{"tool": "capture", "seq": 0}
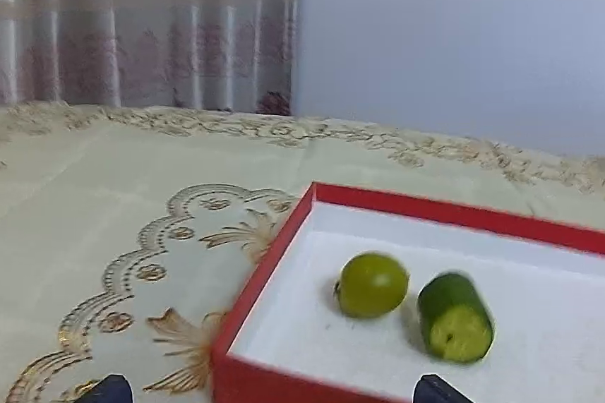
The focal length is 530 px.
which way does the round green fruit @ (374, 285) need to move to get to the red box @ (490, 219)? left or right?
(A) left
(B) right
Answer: (B) right
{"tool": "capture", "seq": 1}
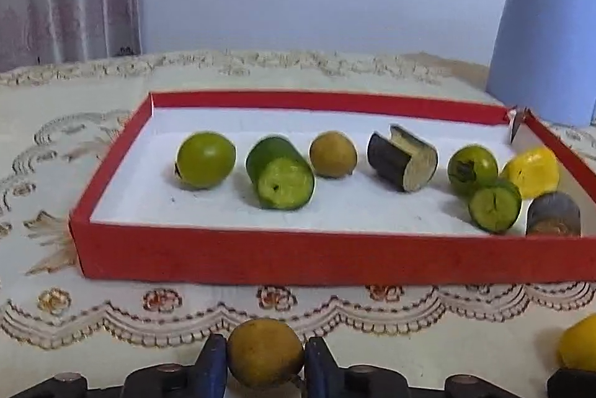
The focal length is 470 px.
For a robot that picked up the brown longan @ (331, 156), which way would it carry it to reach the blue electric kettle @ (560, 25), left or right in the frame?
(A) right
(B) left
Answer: (A) right
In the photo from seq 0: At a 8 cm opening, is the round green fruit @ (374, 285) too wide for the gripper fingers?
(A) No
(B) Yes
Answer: (A) No
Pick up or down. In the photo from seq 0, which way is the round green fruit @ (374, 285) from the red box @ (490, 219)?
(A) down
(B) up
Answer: (A) down
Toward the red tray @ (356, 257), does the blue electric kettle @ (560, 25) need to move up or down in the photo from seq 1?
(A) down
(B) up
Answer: (A) down
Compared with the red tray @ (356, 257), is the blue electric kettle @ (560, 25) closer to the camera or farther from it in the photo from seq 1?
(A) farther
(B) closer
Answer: (A) farther
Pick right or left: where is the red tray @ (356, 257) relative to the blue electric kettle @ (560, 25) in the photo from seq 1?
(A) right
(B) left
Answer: (B) left
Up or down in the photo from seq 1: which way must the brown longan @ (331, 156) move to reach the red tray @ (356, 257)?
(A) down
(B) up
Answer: (A) down
